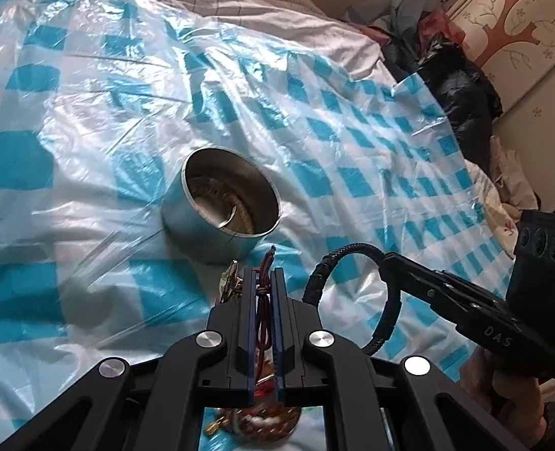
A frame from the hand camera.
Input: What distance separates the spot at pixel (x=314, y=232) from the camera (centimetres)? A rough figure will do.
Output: 34 cm
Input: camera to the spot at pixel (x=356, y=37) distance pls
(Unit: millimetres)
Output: 882 mm
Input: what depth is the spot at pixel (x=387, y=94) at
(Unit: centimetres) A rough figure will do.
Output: 85 cm
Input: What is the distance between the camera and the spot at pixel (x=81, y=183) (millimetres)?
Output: 204 mm
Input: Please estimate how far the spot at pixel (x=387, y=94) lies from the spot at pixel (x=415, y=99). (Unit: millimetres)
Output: 89 mm
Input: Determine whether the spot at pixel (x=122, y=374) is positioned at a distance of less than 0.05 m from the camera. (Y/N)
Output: N
